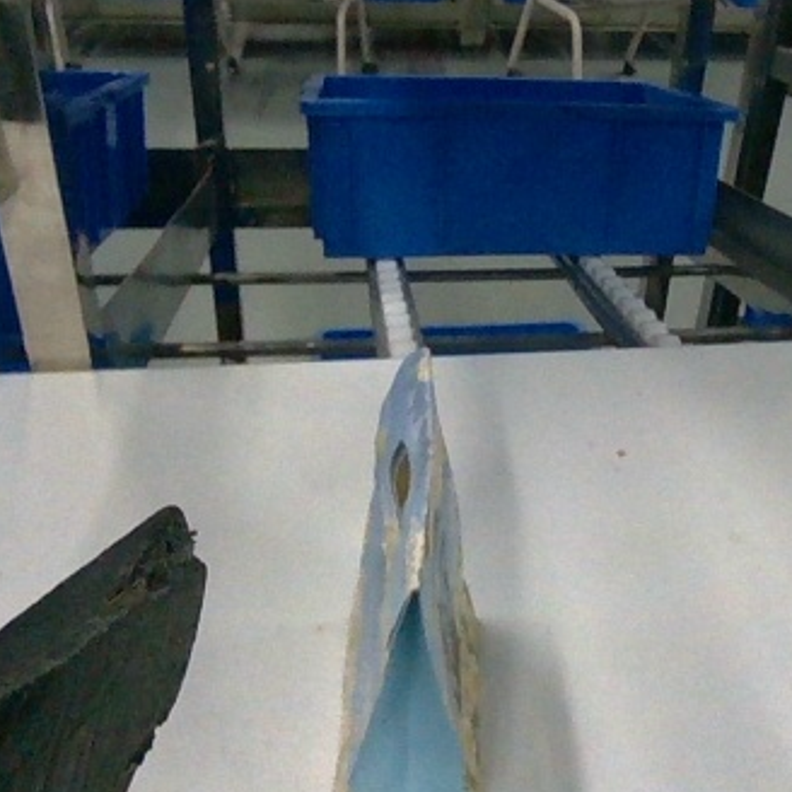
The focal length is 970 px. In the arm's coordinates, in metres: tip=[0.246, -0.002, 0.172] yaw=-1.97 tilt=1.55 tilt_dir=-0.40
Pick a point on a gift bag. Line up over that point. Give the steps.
Gift bag: at (409, 679)
Where the gripper would land: below the picture
Offset right in the picture ≈ -0.039 m
Offset up in the picture ≈ 0.125 m
Picture right, in the arm's axes = (cos(yaw), sin(yaw)) = (cos(-1.97), sin(-1.97)) = (-0.389, -0.921)
Picture up, in the arm's axes = (-sin(yaw), cos(yaw)) = (0.921, -0.389)
Move = offset right * picture right + offset up * picture up = -0.039 * (-0.389, -0.921) + 0.125 * (0.921, -0.389) = (0.130, -0.013) m
Goal = tip + move = (0.246, -0.002) + (0.130, -0.013) = (0.376, -0.015) m
Length of the move = sqrt(0.130^2 + (-0.013)^2) = 0.131 m
Lined up to begin with (within 0.02 m)? 0.131 >= 0.02, so no
